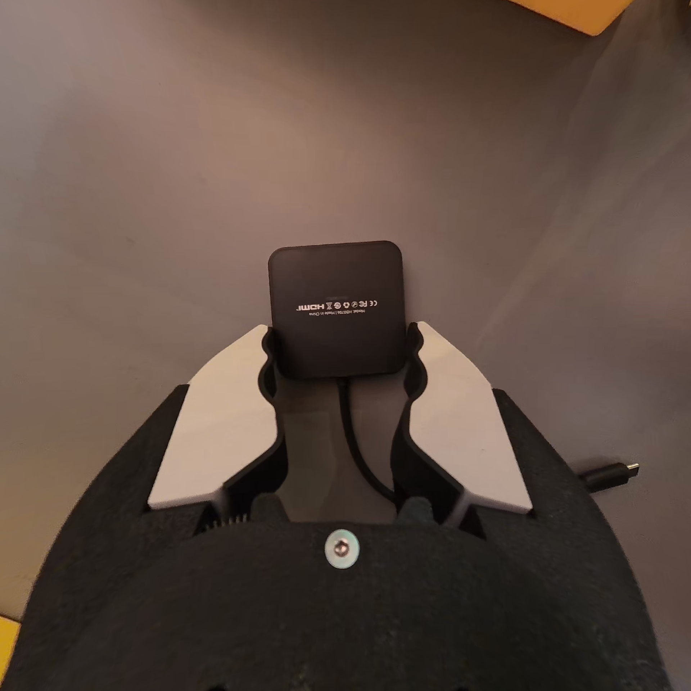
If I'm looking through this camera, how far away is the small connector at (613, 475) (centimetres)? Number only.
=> 14.3
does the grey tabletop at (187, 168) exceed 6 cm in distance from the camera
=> Yep.
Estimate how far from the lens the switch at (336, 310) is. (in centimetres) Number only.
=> 13.1
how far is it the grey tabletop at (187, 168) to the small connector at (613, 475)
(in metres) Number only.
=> 0.257
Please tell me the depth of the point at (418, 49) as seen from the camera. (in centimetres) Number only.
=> 13.7
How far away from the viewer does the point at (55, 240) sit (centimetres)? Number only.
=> 14.3
